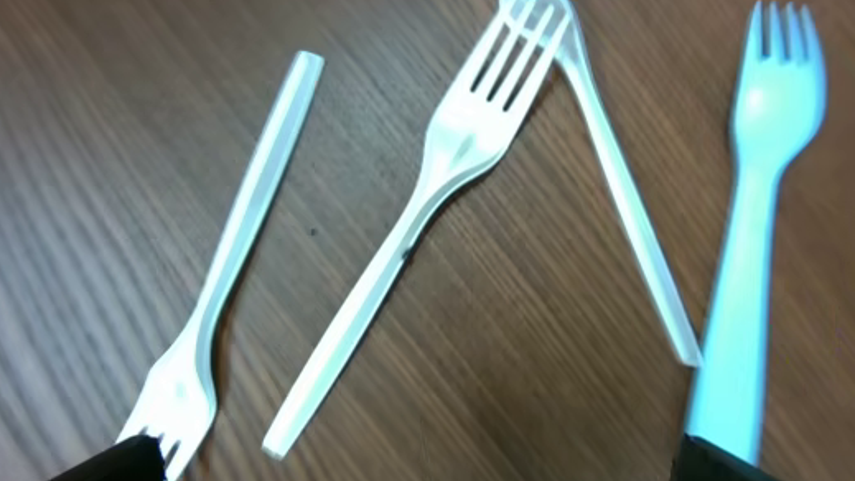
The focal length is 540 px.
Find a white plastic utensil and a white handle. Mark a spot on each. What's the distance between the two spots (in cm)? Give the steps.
White plastic utensil: at (780, 93), depth ~ 16.8 cm
White handle: at (656, 272), depth ~ 17.6 cm
Gap in the image plane ~ 6.8 cm
Depth gap = 17.6 - 16.8 = 0.8 cm
Distance = sqrt(gap in the image plane**2 + depth gap**2) = sqrt(6.8**2 + 0.8**2) = 6.8 cm
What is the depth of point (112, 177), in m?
0.188
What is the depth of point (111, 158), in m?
0.188
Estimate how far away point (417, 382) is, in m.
0.181
